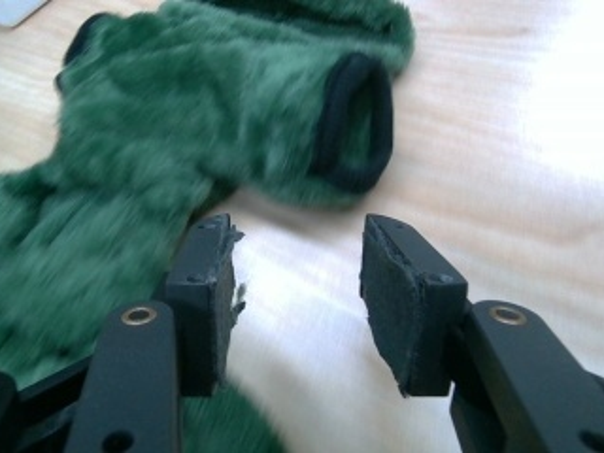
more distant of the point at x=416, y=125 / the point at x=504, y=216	point at x=416, y=125
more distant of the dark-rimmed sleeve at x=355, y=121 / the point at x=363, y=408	dark-rimmed sleeve at x=355, y=121
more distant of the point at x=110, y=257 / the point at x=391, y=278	point at x=110, y=257
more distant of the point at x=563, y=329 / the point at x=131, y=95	point at x=131, y=95
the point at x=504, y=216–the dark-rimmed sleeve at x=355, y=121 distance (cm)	6
